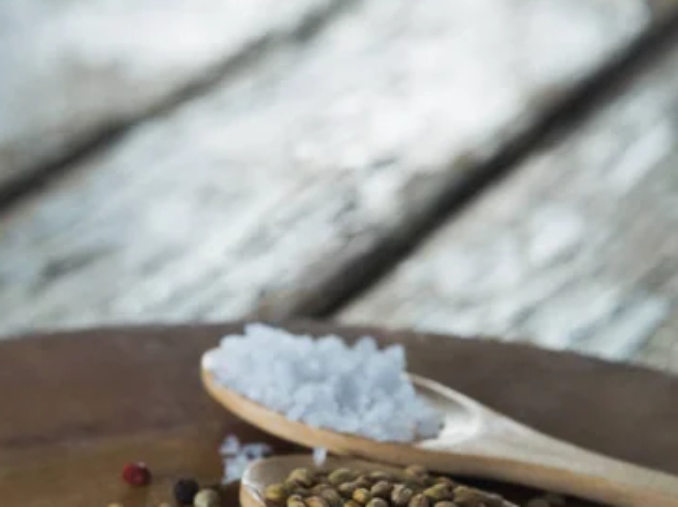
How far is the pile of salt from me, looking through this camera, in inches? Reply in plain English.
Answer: Looking through the camera, the pile of salt is about 12.4 inches away.
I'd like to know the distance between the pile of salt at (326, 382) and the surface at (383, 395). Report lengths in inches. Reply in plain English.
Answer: Measured point to point, the pile of salt at (326, 382) and the surface at (383, 395) are 0.3 inches apart.
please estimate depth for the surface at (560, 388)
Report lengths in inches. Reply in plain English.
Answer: The surface at (560, 388) has a depth from the camera of 13.2 inches.
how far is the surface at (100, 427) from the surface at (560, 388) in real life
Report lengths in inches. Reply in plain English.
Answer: Between the surface at (560, 388) and the surface at (100, 427), the distance is 2.9 inches.
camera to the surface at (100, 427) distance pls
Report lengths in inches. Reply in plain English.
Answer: The distance from the camera to the surface at (100, 427) is 12.5 inches.
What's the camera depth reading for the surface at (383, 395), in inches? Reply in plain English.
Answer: The surface at (383, 395) is at a depth of 12.3 inches.
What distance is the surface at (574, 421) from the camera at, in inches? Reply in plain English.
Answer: Looking through the camera, the surface at (574, 421) is about 12.8 inches away.
